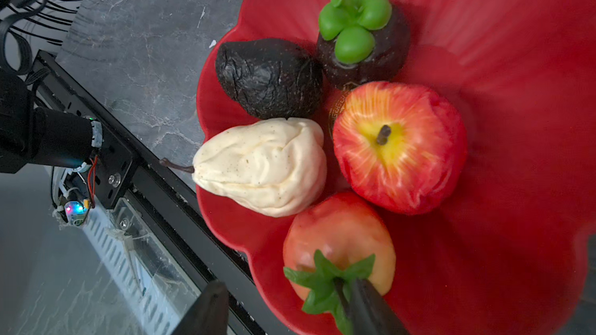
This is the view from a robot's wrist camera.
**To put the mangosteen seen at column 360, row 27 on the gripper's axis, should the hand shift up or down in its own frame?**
It's up.

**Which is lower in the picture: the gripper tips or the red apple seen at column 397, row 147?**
In the picture, the gripper tips appear lower than the red apple seen at column 397, row 147.

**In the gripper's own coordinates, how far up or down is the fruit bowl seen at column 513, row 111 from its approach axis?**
It's 3.3 centimetres up.

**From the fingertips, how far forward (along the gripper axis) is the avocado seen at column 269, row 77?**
About 11.5 centimetres along the axis.

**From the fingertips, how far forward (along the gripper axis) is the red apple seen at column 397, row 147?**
About 4.7 centimetres along the axis.

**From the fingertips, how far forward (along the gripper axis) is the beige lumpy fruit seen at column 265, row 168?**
About 6.8 centimetres along the axis.

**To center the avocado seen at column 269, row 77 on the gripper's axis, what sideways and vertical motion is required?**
The sideways and vertical offset from the gripper's axis to the avocado seen at column 269, row 77 is 1.0 centimetres left and 4.3 centimetres up.

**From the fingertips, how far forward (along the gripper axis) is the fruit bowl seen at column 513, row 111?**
About 8.0 centimetres along the axis.

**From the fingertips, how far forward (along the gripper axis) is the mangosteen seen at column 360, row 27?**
About 10.4 centimetres along the axis.

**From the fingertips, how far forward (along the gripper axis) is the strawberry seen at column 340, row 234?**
About 3.0 centimetres along the axis.

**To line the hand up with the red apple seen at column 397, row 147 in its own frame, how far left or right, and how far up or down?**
It's 5.3 centimetres right and 2.9 centimetres up in the gripper's frame.

